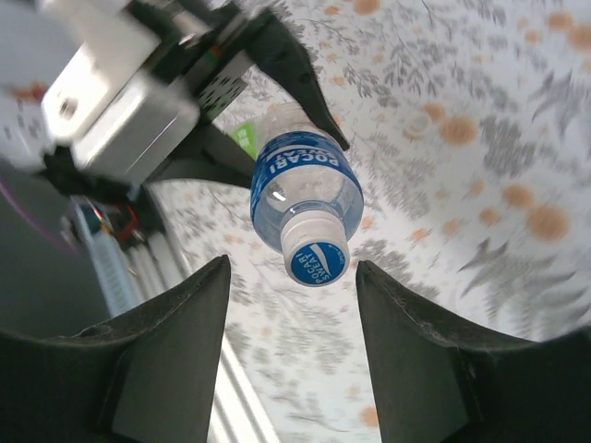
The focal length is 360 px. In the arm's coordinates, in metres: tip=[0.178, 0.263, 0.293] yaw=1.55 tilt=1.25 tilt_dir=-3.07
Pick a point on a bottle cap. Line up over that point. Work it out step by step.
Bottle cap: pixel (316, 260)
Where the gripper would land: (299, 272)
Error right in the image ~ 0.007 m
Error up in the image ~ 0.004 m
Image right, in the arm's axes = (cos(yaw), sin(yaw)) = (cos(1.55), sin(1.55)) = (0.021, 1.000)
Image up, in the arm's axes = (-sin(yaw), cos(yaw)) = (-1.000, 0.021)
Move = error right * image right + error up * image up = 0.007 * (0.021, 1.000) + 0.004 * (-1.000, 0.021) = (-0.004, 0.007) m
New position = tip + move = (0.178, 0.263) + (-0.004, 0.007) = (0.174, 0.270) m
Length of the move = sqrt((-0.004)**2 + 0.007**2) = 0.008 m
Lined up before moving (within 0.02 m)? 0.008 < 0.02, so yes
